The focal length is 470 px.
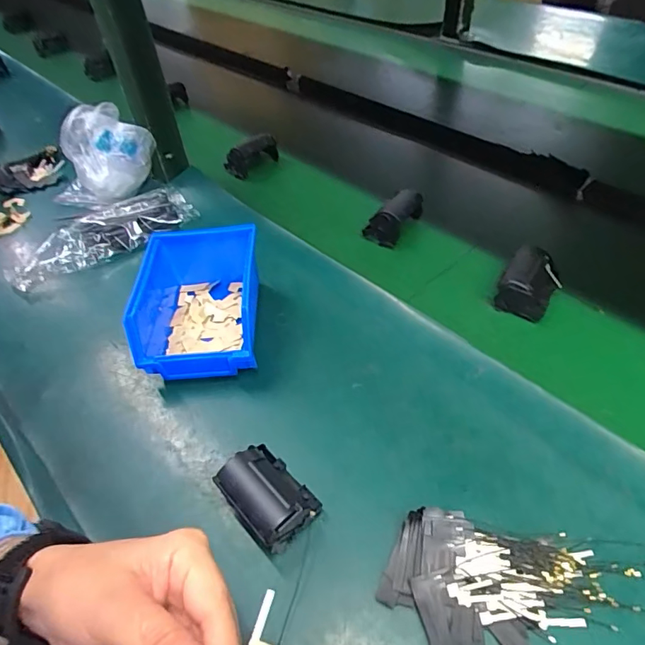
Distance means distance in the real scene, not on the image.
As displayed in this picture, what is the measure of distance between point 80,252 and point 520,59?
83.6cm

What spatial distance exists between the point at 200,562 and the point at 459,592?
0.584ft

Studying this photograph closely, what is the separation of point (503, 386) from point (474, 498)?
103 mm

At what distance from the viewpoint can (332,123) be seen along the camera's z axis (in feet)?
2.70

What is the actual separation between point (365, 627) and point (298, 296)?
30.7 cm

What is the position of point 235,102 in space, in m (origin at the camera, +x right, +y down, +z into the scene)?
(-0.185, -0.471, 1.011)

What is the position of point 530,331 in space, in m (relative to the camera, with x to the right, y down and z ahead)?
(0.203, 0.009, 0.460)

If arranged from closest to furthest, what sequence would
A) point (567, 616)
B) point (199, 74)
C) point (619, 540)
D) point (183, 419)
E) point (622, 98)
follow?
point (567, 616) → point (619, 540) → point (183, 419) → point (622, 98) → point (199, 74)

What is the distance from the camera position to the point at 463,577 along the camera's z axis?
0.31 metres

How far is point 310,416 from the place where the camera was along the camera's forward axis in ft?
1.35

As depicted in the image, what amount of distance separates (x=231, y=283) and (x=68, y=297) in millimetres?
196

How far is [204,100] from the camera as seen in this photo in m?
1.05

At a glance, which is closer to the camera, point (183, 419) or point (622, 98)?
point (183, 419)

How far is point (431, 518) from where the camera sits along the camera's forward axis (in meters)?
0.33

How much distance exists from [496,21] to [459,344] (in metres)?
1.01

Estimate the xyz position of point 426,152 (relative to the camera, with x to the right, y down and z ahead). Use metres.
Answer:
(0.157, -0.258, 0.717)

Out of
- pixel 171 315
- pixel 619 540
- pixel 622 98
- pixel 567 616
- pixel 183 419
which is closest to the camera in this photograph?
pixel 567 616

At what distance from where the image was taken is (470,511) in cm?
34.8

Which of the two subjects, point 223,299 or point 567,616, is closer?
point 567,616

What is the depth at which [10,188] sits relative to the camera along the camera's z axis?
681mm

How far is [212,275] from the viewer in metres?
0.51

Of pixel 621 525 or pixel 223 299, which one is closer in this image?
pixel 621 525

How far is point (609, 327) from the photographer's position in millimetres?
446
